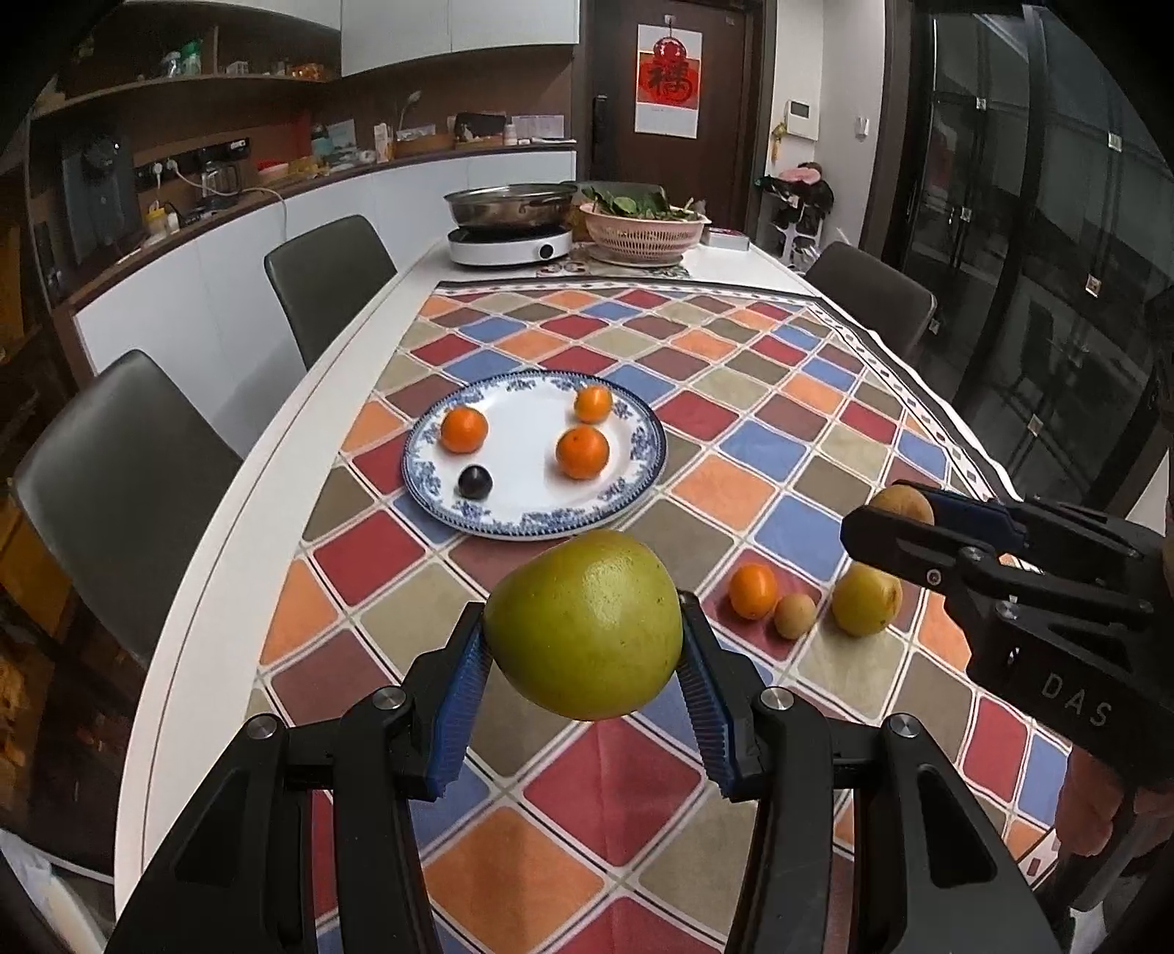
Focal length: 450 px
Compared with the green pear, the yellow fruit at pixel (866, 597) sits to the right in the photo.
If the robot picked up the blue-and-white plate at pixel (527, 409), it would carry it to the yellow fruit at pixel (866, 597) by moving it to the right in the frame.
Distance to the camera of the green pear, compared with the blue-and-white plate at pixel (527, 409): closer.
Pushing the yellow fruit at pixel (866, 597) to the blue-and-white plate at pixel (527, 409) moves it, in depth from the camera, farther
